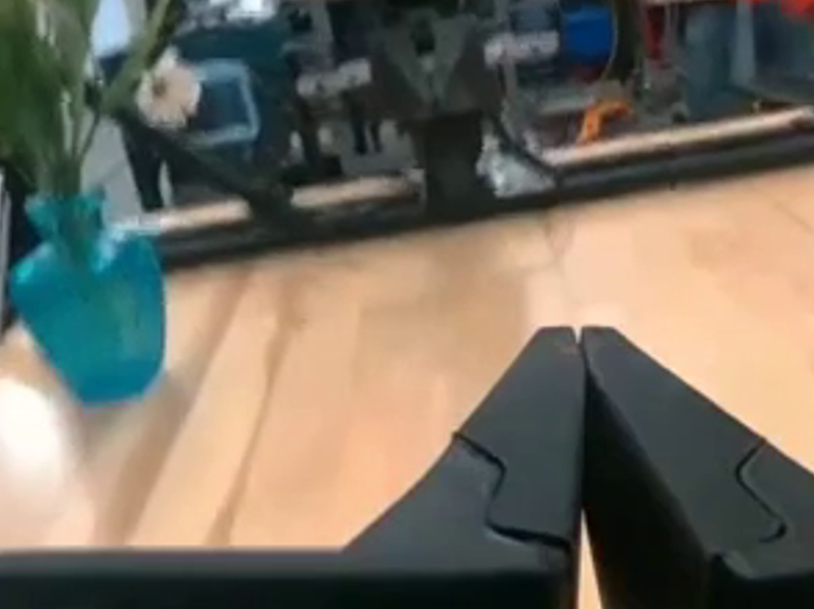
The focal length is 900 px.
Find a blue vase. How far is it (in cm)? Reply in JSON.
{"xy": [95, 314], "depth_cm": 51.9}
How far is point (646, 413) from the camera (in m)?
0.08
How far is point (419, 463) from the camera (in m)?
0.43
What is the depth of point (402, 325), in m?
0.59
